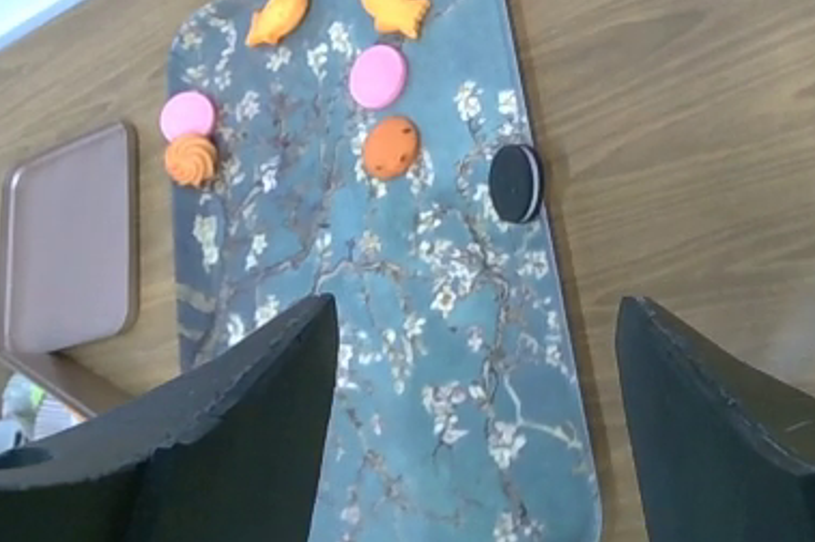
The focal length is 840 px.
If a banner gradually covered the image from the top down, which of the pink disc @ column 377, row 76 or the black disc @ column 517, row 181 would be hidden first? the pink disc
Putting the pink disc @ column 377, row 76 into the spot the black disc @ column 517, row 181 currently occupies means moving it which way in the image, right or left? right
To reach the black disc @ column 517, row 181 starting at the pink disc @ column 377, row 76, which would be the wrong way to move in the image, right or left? left
